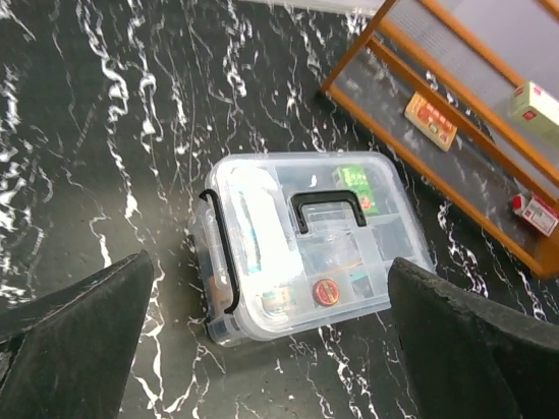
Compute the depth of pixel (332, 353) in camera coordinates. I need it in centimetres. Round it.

roughly 47 cm

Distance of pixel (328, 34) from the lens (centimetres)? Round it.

roughly 73 cm

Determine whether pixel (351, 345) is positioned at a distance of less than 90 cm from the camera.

yes

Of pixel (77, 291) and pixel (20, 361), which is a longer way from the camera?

pixel (77, 291)

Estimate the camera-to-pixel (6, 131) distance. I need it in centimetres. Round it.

roughly 42 cm

